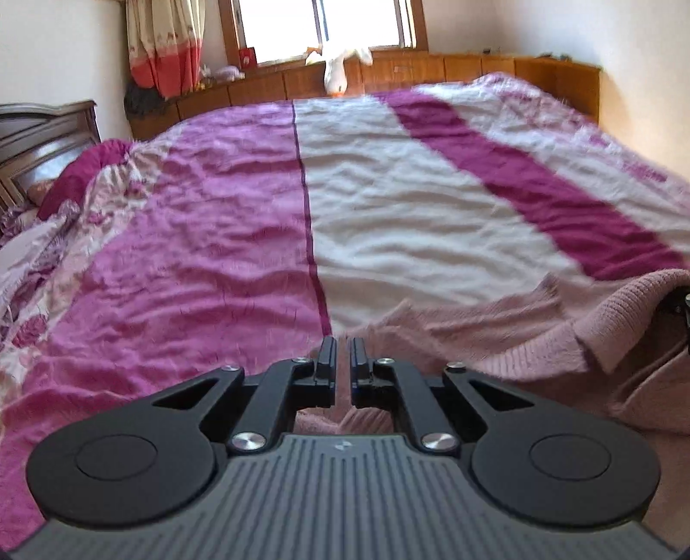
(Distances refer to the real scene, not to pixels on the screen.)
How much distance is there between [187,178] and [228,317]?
2.004ft

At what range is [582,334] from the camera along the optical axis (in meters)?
0.154

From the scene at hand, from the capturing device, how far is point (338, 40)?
6.089 feet

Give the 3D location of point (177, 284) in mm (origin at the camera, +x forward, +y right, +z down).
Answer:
(390, -223, 19)

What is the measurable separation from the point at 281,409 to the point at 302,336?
216 millimetres

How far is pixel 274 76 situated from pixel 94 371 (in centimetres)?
213.7

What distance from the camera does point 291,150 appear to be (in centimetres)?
76.7

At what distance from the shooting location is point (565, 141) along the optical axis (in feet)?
2.170

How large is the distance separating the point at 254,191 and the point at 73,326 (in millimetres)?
420

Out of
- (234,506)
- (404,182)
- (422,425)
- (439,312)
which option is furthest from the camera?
(404,182)

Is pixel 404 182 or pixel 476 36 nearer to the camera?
pixel 404 182

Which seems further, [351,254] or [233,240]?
[233,240]

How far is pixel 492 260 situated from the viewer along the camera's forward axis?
1.071 feet

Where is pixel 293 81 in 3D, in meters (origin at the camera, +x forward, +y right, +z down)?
(1.880, -0.344, -1.266)

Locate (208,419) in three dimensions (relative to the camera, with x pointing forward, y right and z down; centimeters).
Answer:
(6.7, -3.3, 3.6)

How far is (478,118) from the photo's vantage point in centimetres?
80.6

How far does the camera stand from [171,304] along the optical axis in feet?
1.141

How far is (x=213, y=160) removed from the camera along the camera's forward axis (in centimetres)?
80.3

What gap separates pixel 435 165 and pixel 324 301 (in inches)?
15.70

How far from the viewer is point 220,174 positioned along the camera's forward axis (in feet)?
2.428

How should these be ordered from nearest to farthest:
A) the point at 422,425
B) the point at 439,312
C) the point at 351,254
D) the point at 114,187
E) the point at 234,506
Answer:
the point at 234,506, the point at 422,425, the point at 439,312, the point at 351,254, the point at 114,187

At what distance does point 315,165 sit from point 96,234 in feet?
1.801

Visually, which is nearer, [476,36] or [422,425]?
[422,425]
